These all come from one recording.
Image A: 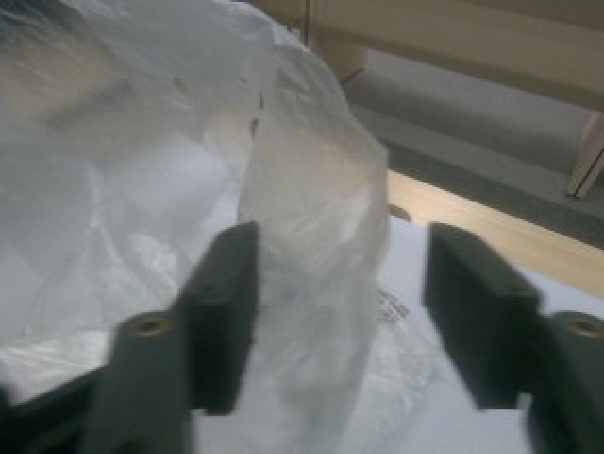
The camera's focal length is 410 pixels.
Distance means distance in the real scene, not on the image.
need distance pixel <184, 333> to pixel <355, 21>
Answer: ~1.78 m
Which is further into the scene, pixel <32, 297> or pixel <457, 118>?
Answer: Pixel <457, 118> lies farther out.
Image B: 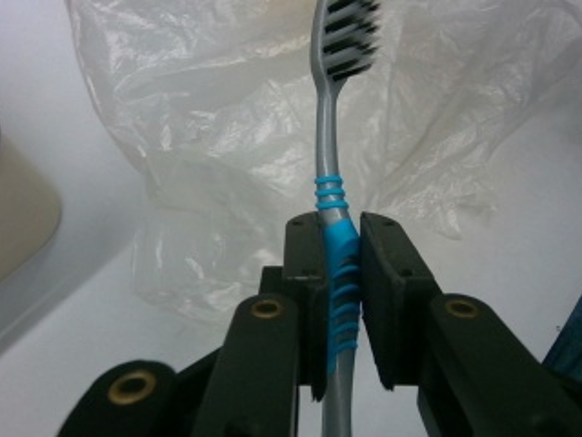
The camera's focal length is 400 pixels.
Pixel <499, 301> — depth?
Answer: 0.23 m or so.
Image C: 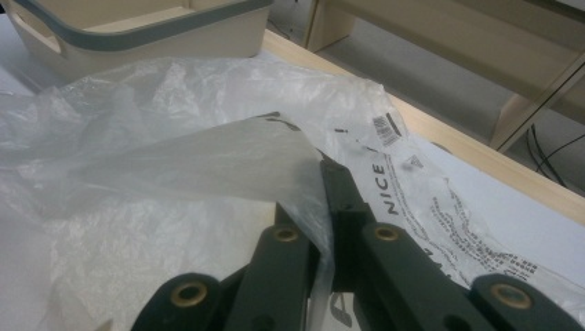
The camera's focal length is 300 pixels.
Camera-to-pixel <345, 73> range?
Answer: Close to 0.50 m.
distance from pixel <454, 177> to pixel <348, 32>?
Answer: Roughly 2.05 m.
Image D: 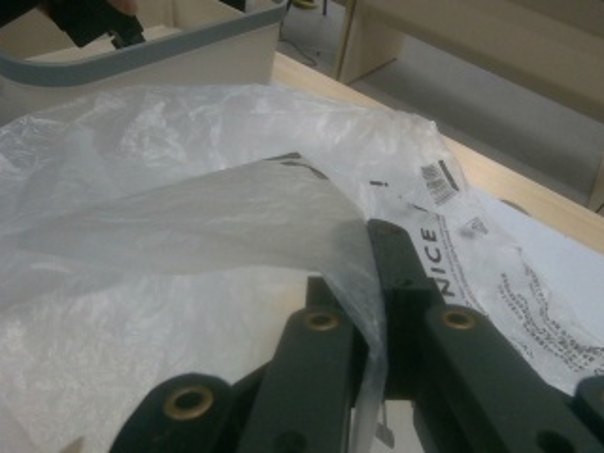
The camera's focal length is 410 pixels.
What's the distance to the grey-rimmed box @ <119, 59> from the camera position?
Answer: The depth is 0.29 m.
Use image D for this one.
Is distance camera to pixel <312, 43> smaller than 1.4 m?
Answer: no
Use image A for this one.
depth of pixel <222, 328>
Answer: Around 0.07 m.
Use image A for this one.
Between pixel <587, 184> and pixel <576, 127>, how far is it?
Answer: Straight line: 0.59 m.
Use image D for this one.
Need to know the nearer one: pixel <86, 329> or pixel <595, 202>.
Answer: Pixel <86, 329> is the nearer one.
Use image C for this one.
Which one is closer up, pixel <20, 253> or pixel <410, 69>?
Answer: Should be pixel <20, 253>.
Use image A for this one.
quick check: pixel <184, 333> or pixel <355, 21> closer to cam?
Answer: Pixel <184, 333> is nearer the lens.
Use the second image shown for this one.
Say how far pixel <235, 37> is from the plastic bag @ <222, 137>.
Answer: I get 0.08 m.
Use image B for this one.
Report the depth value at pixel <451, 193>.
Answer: It's 0.25 m away.
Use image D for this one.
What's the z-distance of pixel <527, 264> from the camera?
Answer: It's 0.29 m away.
